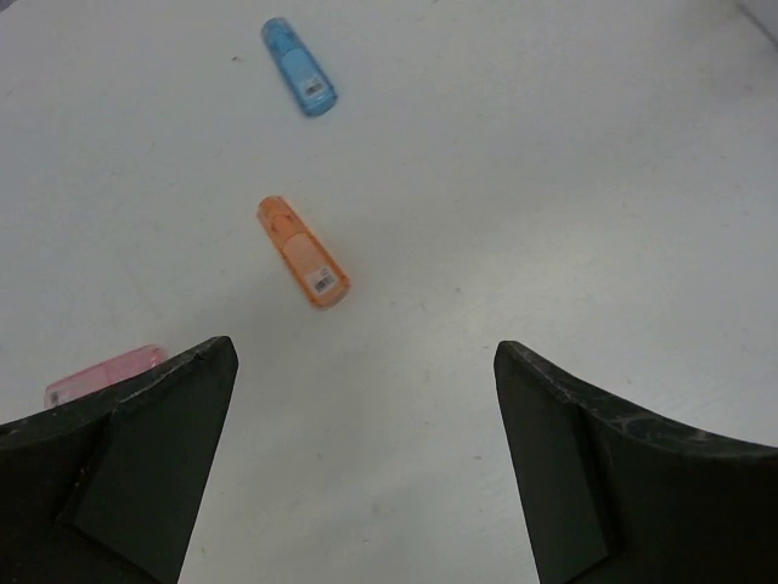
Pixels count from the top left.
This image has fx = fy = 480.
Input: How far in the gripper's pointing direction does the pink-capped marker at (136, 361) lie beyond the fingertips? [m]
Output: 0.080
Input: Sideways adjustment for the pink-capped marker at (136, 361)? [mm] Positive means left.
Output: 154
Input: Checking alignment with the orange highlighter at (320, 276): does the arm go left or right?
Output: left
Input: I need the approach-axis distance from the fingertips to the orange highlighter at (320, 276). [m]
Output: 0.116
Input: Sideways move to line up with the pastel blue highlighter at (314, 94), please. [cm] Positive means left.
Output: 4.1
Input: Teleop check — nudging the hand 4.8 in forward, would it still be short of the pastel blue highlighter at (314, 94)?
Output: yes
